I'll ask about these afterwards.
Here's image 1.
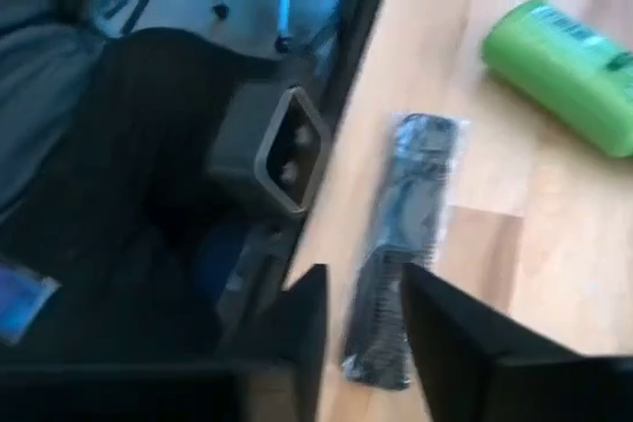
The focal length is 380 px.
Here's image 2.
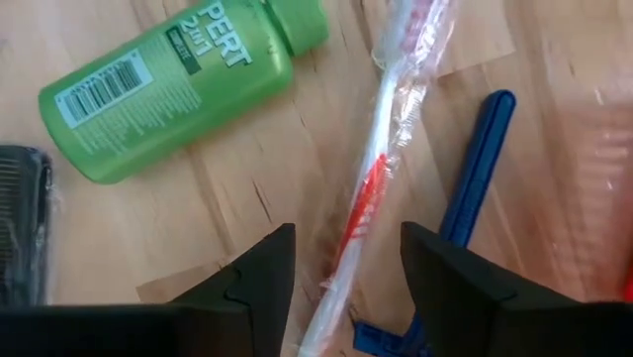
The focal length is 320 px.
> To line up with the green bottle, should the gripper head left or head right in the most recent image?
left
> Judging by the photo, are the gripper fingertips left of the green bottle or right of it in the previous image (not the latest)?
left
